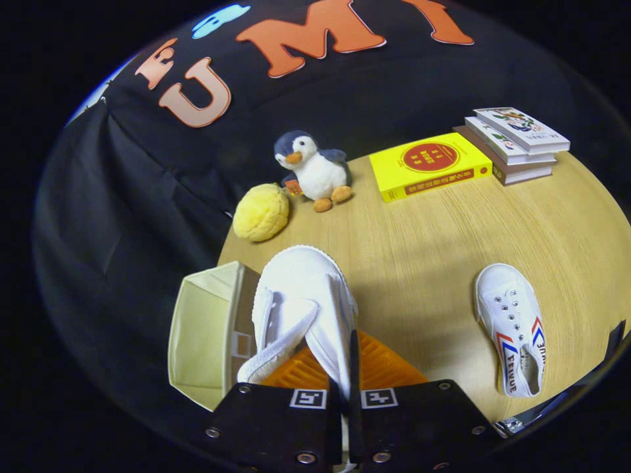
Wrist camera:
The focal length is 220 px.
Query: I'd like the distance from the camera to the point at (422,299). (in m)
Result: About 0.292 meters
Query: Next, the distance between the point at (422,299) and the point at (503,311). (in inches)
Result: About 5.3 inches
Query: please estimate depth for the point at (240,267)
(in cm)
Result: About 29.3 centimeters
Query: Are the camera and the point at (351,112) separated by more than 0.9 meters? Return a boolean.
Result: False
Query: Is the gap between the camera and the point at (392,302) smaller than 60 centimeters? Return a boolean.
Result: True
